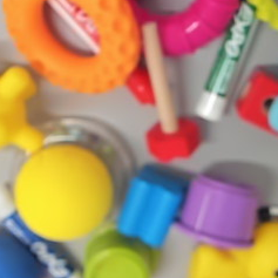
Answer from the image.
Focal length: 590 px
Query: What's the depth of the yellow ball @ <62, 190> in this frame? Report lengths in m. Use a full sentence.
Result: The range from the camera to the yellow ball @ <62, 190> is 0.369 meters.
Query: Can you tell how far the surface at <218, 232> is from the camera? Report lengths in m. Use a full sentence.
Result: The photo places the surface at <218, 232> at a depth of 0.380 meters.
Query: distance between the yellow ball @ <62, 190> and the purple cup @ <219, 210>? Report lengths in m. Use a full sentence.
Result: The purple cup @ <219, 210> lies at a distance from the yellow ball @ <62, 190> of about 0.101 meters.
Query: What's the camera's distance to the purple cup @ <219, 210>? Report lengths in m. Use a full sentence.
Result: Seen from the camera, the purple cup @ <219, 210> lies at a depth of 0.381 meters.
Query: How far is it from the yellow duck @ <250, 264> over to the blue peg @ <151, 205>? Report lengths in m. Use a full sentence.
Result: Going straight from the yellow duck @ <250, 264> to the blue peg @ <151, 205> covers 0.080 meters.
